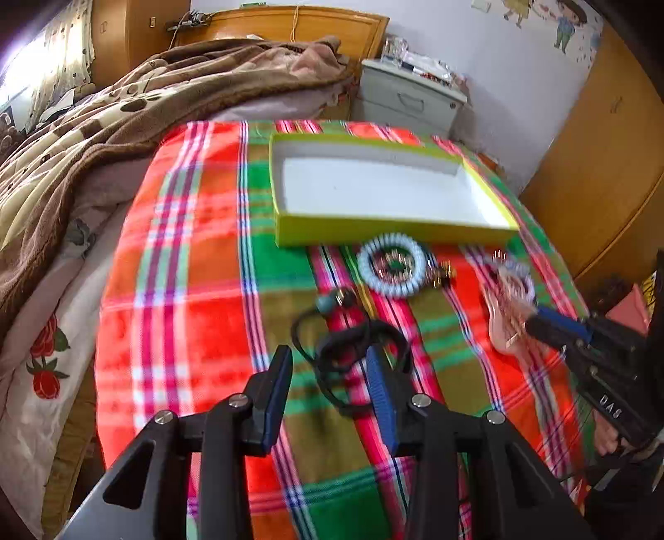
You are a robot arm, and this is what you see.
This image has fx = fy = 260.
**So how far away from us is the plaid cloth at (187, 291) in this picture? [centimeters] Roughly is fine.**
16

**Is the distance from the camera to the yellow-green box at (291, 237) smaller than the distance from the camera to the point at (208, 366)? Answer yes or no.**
No

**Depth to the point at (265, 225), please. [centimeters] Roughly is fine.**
21

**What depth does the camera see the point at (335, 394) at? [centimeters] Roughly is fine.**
15

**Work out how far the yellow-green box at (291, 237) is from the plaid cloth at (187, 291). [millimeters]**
88

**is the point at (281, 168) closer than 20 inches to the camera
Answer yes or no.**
Yes

